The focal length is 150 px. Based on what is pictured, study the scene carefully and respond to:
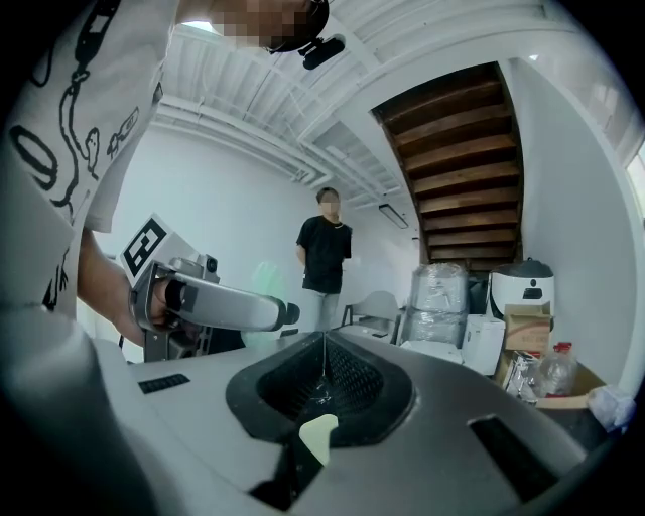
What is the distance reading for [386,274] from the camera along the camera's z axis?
11.969 ft

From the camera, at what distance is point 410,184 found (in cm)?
154.8

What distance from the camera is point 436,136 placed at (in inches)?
39.30

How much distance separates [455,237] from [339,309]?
2.156 metres

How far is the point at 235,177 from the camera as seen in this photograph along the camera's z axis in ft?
5.346

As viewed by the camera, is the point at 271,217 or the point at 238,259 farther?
the point at 271,217

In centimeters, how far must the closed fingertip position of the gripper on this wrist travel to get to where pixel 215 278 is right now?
13.8

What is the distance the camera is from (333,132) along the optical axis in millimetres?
1573

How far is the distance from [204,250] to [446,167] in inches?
109.21

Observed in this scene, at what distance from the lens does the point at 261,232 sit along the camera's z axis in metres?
1.865

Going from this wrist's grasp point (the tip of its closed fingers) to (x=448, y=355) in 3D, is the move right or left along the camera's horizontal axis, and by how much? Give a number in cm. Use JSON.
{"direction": "right", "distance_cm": 81.1}

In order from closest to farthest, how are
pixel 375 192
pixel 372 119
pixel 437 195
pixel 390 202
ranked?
pixel 372 119
pixel 437 195
pixel 375 192
pixel 390 202

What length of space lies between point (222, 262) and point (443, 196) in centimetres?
269.8

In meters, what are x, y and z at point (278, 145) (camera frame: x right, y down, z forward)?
(-0.490, -1.303, 1.495)

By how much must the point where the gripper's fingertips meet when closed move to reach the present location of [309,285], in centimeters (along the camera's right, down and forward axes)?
(-9.0, 18.4, 119.5)

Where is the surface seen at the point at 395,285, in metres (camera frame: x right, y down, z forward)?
(2.063, 0.761, 3.950)

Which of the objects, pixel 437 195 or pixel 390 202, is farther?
pixel 390 202

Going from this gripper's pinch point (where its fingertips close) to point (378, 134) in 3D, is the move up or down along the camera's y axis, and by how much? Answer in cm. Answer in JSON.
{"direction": "up", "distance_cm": 135.1}

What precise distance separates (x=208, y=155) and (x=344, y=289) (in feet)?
9.519

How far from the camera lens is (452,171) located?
120.6 centimetres

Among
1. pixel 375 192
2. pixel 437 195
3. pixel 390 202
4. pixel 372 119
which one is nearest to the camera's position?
pixel 372 119

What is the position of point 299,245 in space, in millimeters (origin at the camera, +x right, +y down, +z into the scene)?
(-186, -113, 1323)

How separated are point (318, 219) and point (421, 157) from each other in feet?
4.253

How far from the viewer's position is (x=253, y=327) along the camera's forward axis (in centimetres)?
8.5

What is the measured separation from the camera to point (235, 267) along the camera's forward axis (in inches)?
65.83

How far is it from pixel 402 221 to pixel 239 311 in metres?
3.596

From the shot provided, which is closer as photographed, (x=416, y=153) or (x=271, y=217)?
(x=416, y=153)
